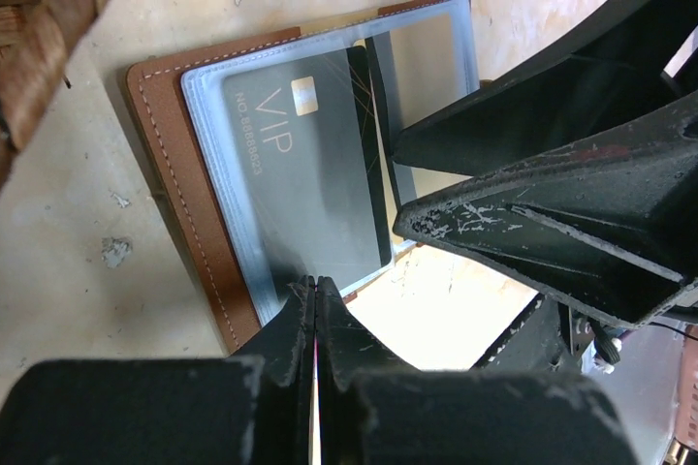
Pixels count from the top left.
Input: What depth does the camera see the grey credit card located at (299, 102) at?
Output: approximately 5.3 inches
